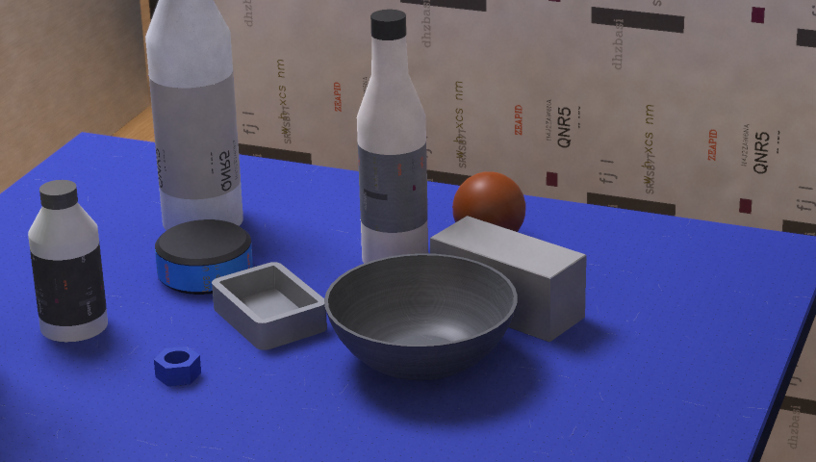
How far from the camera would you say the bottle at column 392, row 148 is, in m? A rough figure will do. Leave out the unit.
1.6

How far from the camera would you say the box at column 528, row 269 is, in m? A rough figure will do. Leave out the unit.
1.5

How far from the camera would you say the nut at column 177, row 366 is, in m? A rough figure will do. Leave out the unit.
1.5

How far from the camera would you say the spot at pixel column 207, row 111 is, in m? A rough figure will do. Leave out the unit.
1.7

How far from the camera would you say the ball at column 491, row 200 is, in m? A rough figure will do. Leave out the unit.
1.7

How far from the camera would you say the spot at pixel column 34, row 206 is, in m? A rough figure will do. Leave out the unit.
1.8

